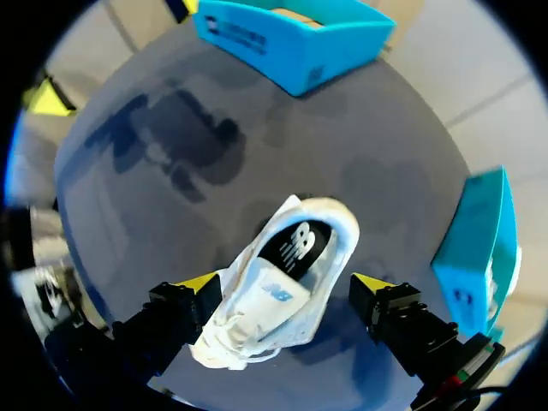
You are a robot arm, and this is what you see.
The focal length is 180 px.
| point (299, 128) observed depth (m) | 0.261 |
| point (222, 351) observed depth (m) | 0.150 |
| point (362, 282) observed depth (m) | 0.089 |
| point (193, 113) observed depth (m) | 0.247 |
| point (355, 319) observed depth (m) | 0.247 |
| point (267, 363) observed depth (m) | 0.225 |
